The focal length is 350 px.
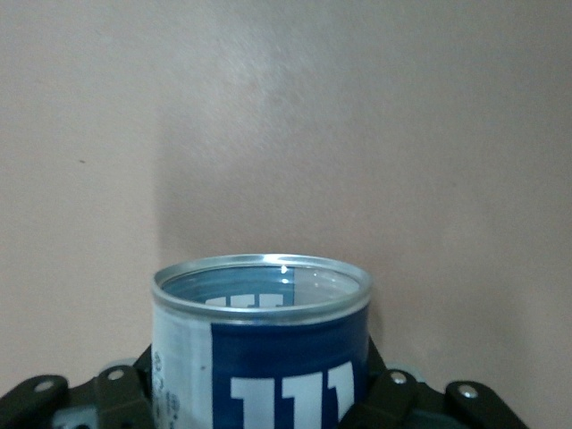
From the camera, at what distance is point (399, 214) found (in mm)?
163

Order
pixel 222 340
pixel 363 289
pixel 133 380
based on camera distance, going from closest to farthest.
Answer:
pixel 222 340 → pixel 133 380 → pixel 363 289

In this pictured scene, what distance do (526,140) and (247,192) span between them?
0.429ft

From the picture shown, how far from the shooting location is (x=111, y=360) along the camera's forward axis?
0.595ft

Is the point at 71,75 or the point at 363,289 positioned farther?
the point at 71,75

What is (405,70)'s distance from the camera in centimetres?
15.9

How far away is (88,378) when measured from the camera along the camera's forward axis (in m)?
0.183

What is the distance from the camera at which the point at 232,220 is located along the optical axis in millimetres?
171

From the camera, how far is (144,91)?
172 millimetres

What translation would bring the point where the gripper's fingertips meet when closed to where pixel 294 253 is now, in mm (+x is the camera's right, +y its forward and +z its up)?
(13, 4, 45)

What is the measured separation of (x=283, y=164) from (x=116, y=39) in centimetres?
10.6

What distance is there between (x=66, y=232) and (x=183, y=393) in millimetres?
131

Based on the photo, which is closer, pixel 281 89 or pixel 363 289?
pixel 363 289

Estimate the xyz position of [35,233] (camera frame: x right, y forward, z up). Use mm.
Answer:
(-134, 182, -8)

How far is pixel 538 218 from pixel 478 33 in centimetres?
8.8

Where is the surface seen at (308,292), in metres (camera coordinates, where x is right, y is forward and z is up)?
(0.009, 0.150, -0.032)

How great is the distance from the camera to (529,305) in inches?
6.23

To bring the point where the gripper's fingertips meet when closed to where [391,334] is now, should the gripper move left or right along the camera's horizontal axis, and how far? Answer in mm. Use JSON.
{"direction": "right", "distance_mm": 60}

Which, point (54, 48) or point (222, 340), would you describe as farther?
point (54, 48)

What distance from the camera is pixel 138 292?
0.178 metres

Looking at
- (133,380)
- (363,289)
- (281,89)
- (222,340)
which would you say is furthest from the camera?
(281,89)

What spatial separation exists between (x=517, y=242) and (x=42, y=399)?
0.189 meters

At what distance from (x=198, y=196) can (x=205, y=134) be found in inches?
1.20

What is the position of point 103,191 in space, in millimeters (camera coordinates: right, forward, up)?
(-95, 177, 14)

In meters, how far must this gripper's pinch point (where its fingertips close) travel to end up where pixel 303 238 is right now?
0.056

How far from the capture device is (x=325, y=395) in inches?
3.61
